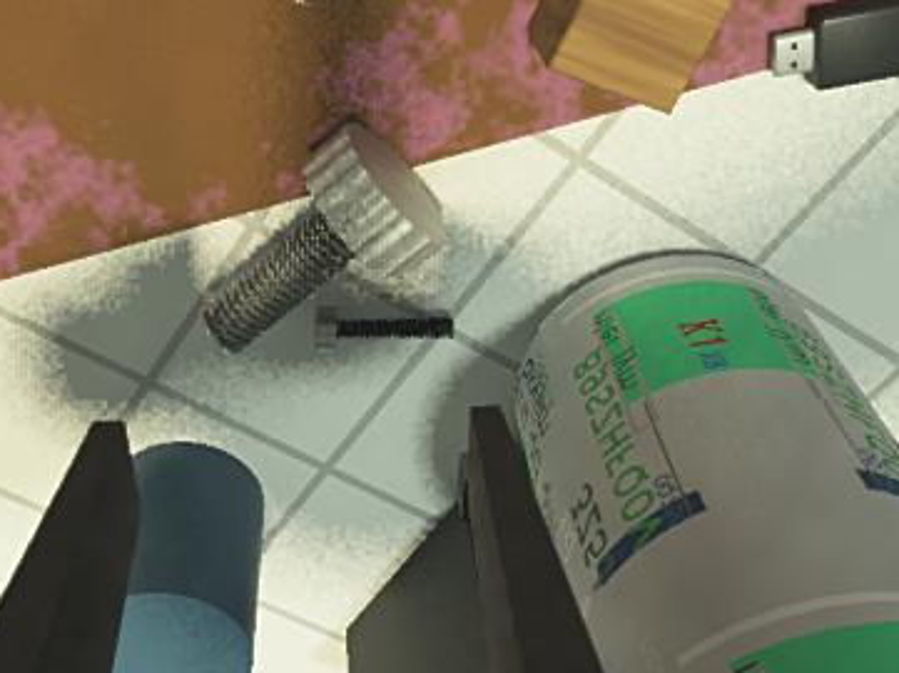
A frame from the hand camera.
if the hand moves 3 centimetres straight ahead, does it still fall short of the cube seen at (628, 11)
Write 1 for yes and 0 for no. 1
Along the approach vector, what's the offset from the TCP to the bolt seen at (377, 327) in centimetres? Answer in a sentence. To be level with the bolt seen at (377, 327), the gripper must still advance 7.5 centimetres.
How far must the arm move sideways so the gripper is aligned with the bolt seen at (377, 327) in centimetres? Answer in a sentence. To line the gripper up with the bolt seen at (377, 327), it needs to move 1.3 centimetres right.
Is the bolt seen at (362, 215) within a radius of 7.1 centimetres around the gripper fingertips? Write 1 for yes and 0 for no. 1
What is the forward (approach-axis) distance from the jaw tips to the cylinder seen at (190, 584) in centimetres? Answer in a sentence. In the gripper's forward direction, the gap from the tips to the cylinder seen at (190, 584) measures 3.8 centimetres.
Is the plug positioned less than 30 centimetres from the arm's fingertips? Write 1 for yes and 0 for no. 1
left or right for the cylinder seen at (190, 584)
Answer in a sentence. Relative to the end effector, the cylinder seen at (190, 584) falls on the left.
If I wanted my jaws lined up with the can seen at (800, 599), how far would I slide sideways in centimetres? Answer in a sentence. Taken left-right from the claw, the can seen at (800, 599) is located 6.7 centimetres right.
